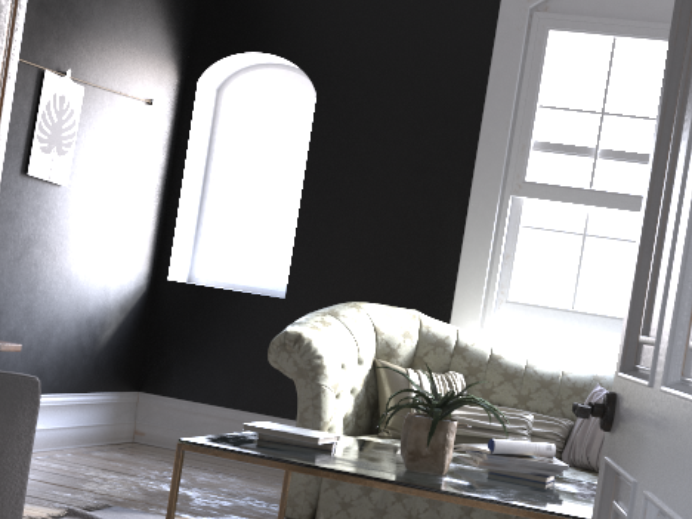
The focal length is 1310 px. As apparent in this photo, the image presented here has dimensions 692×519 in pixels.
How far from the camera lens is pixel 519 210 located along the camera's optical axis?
310 inches

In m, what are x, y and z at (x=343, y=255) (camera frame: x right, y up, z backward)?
(-0.01, 0.03, -8.27)

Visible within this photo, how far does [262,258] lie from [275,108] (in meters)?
1.00

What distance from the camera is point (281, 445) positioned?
477 centimetres

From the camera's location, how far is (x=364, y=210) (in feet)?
27.1

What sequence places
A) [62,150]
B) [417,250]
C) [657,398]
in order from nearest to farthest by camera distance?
1. [657,398]
2. [62,150]
3. [417,250]

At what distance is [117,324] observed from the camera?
830 centimetres

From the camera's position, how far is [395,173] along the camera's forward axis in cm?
820

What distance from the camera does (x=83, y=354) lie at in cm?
796

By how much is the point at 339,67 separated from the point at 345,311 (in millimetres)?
1984

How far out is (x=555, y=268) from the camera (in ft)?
25.6

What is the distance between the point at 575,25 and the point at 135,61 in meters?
2.65

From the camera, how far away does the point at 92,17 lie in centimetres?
759

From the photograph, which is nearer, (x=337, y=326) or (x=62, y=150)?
(x=337, y=326)

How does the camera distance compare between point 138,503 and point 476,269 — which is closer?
point 138,503

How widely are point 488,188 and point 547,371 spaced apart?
4.17 feet

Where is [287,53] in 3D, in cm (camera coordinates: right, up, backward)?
(-37, 130, -851)

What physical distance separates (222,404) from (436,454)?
159 inches

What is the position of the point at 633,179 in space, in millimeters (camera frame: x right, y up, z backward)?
(1684, 468, -7634)

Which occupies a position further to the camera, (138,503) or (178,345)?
(178,345)

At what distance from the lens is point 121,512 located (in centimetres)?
603

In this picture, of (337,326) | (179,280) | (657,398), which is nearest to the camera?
(657,398)

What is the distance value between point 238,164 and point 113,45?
54.9 inches
